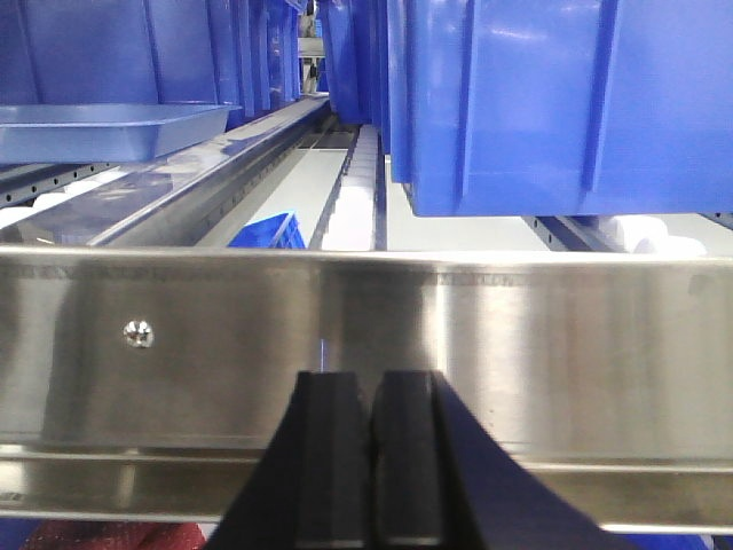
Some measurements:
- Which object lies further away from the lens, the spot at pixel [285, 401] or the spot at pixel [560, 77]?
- The spot at pixel [560, 77].
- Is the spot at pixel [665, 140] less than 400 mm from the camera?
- Yes.
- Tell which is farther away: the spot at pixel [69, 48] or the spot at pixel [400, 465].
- The spot at pixel [69, 48].
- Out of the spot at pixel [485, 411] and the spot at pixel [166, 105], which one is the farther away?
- The spot at pixel [166, 105].
